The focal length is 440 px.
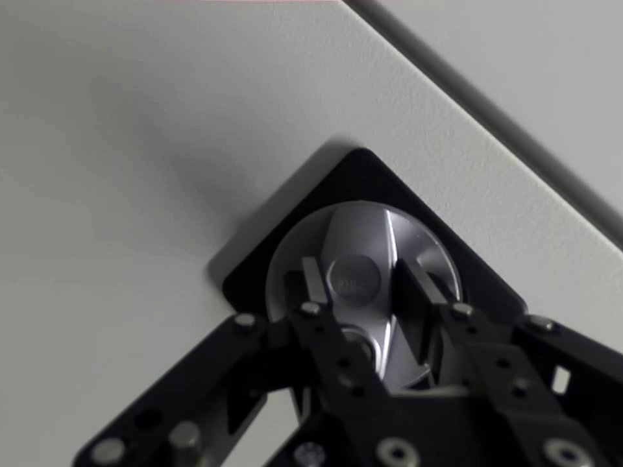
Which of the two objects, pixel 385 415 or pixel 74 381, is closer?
pixel 385 415

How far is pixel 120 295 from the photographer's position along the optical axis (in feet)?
0.71

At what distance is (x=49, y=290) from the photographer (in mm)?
229

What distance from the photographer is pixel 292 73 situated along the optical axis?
19.0 centimetres

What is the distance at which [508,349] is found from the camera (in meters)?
0.10

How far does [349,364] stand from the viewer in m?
0.10

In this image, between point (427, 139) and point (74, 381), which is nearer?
point (427, 139)

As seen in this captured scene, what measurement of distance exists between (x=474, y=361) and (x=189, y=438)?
0.198ft

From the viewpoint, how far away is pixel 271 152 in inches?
7.62

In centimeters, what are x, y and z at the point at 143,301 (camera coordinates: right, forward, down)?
(-8.3, 21.4, 3.4)

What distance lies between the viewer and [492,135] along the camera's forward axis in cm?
17.8

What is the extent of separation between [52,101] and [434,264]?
20.5 cm

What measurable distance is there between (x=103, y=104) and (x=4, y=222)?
0.09 metres

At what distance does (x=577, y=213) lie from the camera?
0.17 meters

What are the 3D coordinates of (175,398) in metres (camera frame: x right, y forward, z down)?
(-0.027, 0.088, 0.033)

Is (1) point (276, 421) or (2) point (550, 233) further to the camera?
(1) point (276, 421)

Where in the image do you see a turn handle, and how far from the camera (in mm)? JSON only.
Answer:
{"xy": [358, 259], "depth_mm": 176}

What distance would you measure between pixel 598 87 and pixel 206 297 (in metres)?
0.17
